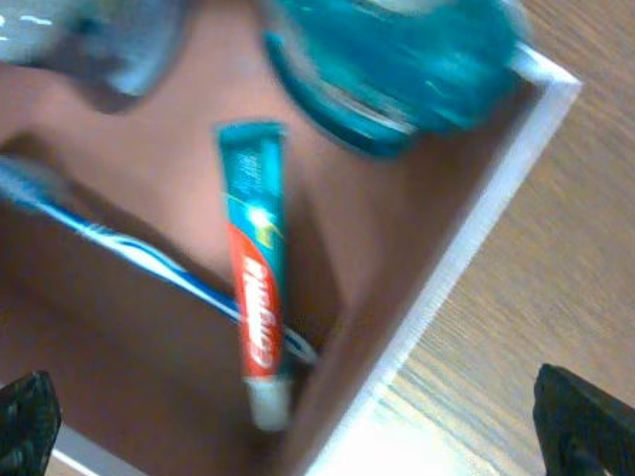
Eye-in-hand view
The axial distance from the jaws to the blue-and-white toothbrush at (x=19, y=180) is 0.138 metres.
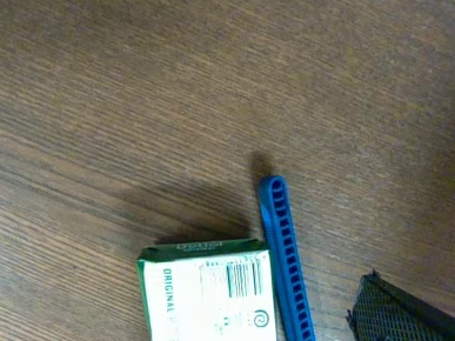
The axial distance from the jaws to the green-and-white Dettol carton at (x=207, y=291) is 0.046 metres.
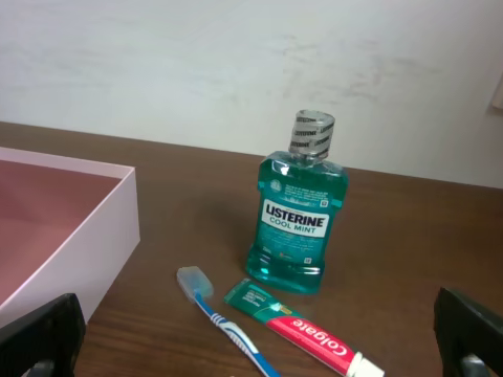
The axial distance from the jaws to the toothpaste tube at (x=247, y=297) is 0.170 metres.
